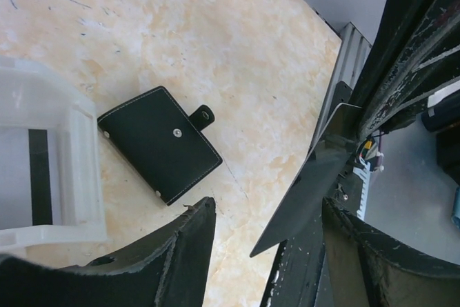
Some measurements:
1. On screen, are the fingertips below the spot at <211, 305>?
nope
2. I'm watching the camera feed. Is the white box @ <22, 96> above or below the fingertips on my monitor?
above
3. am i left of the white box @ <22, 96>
nope
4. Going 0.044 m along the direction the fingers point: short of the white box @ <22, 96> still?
yep
